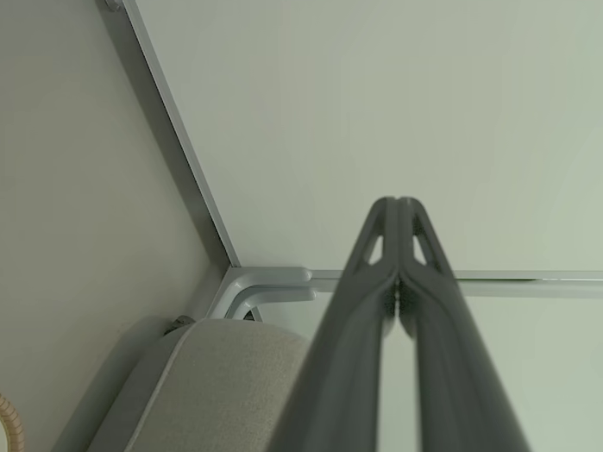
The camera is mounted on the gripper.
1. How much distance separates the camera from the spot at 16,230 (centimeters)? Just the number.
58.7
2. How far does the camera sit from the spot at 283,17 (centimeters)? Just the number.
60.0
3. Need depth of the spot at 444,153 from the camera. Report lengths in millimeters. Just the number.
673
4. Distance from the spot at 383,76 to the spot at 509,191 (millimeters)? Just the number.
300
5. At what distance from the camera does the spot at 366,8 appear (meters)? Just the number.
0.560
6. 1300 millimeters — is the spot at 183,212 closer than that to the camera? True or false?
True.
